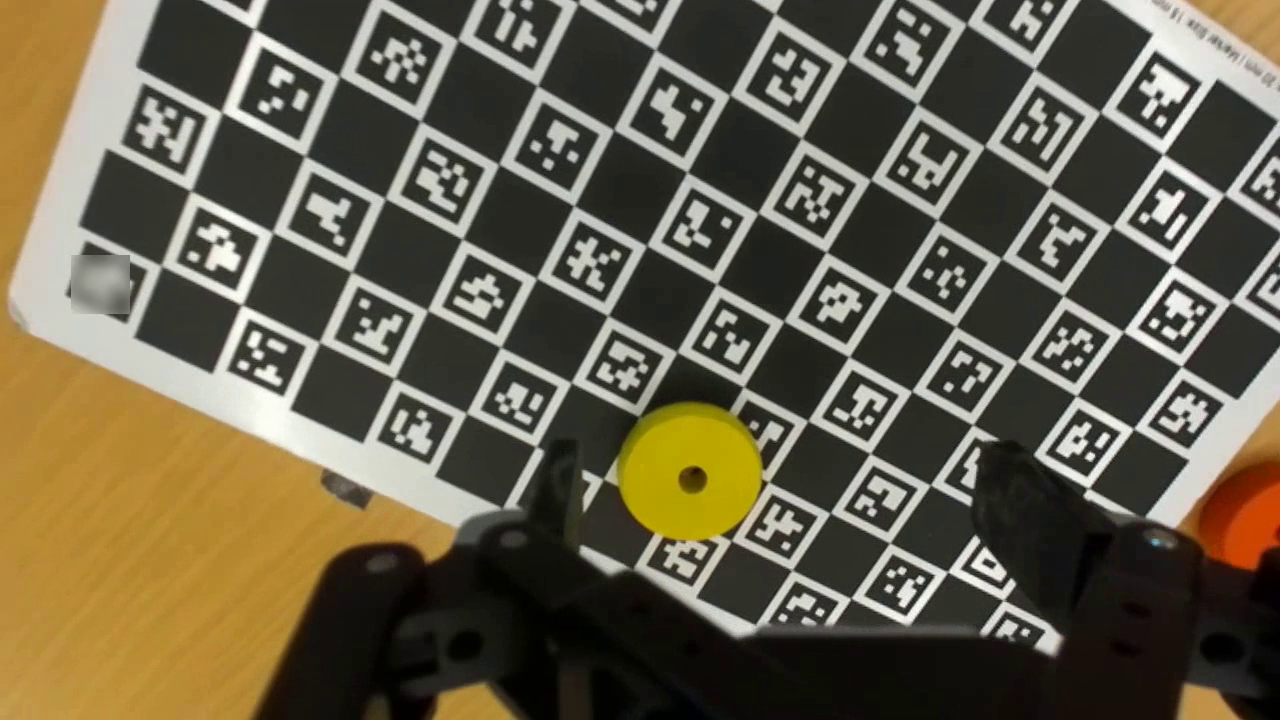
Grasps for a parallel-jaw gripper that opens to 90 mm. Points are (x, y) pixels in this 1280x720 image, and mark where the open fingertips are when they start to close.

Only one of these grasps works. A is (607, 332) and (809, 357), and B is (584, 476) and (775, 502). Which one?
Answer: B

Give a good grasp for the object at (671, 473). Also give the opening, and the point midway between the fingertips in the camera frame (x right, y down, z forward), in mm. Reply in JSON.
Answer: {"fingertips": [[579, 490], [795, 439]], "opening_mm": 58, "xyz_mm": [12, 26, 192]}

